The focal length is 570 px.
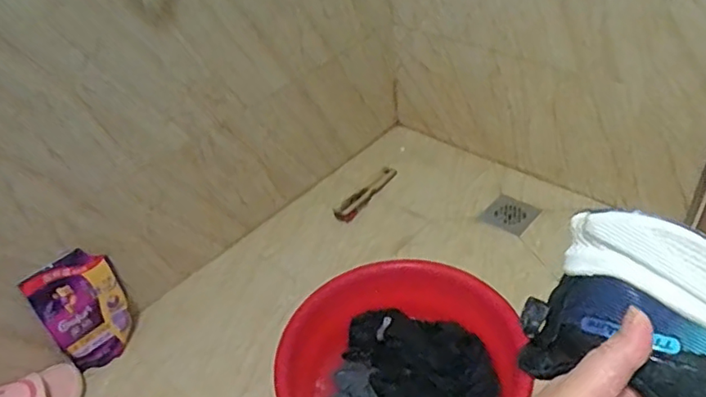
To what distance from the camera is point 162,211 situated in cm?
109.2

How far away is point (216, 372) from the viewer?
99.5 centimetres

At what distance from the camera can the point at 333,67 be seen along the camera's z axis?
130.3cm

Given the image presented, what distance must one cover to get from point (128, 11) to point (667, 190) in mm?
995

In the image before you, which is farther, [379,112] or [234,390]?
[379,112]

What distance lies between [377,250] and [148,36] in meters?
0.580

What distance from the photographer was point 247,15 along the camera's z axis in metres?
1.102

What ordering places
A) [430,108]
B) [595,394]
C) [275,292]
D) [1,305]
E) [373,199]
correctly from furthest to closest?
1. [430,108]
2. [373,199]
3. [275,292]
4. [1,305]
5. [595,394]

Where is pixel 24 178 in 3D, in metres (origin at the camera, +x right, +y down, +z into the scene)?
(-0.507, -0.030, 0.894)

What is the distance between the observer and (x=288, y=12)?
1160 millimetres

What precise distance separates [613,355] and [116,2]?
2.755 feet

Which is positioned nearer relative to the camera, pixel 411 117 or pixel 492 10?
pixel 492 10

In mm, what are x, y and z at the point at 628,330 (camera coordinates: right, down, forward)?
(144, 69, 295)

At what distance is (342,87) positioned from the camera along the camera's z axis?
134.7cm

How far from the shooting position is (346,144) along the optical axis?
1403mm

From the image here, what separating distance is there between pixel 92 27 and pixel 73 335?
1.655 ft

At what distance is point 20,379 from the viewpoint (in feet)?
3.085

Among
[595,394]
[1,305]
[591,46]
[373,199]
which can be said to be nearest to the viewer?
[595,394]

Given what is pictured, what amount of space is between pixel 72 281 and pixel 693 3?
1.085 meters

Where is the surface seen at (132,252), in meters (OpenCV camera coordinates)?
(-0.413, 0.101, 1.082)

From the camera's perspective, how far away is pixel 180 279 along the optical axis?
1.148 m

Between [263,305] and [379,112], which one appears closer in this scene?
[263,305]

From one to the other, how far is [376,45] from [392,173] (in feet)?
0.974
